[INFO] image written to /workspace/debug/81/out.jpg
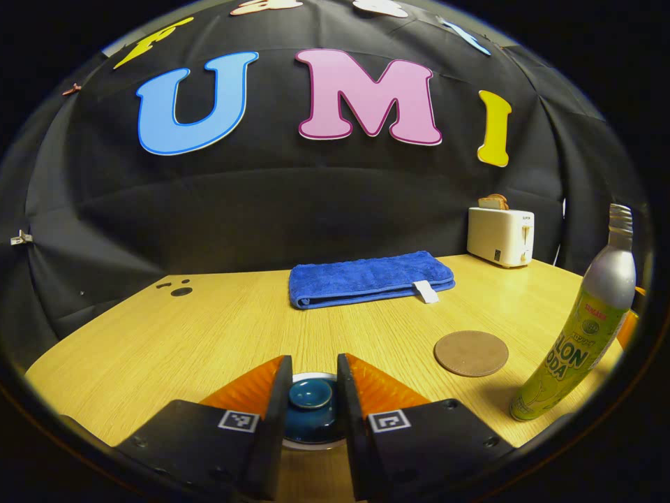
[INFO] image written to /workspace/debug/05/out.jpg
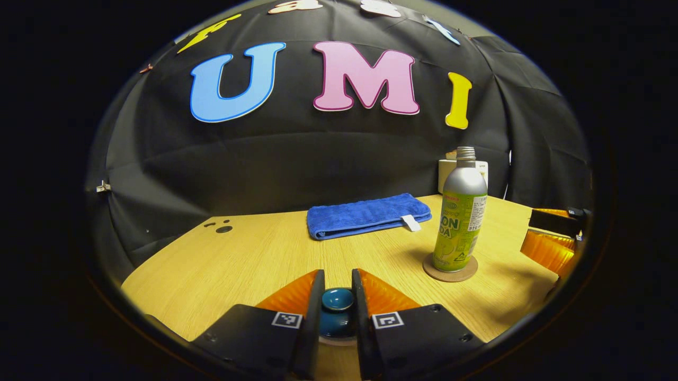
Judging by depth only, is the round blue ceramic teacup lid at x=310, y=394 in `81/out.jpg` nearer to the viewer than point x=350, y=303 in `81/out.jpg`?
yes
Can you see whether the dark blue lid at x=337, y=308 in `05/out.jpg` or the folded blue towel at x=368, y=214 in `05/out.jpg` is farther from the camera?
the folded blue towel
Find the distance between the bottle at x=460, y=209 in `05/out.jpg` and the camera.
about 16.4 centimeters
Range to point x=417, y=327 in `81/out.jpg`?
about 28.1 centimeters
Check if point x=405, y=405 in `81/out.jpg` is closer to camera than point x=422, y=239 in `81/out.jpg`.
yes
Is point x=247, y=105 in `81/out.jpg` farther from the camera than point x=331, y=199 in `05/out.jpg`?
no
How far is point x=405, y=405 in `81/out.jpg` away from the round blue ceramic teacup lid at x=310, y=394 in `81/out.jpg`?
about 5.3 centimeters
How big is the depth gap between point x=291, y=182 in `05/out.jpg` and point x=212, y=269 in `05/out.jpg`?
about 30.3 centimeters
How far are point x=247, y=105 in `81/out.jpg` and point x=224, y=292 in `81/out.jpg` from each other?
about 47.9 centimeters
